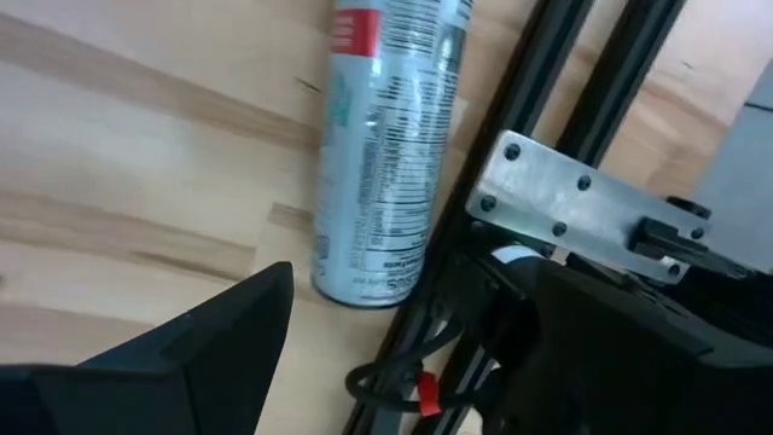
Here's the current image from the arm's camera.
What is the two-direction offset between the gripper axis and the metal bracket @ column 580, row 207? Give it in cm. 10.8 centimetres right, 2.1 centimetres down
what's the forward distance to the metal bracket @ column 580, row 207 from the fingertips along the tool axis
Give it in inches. 5.3 inches
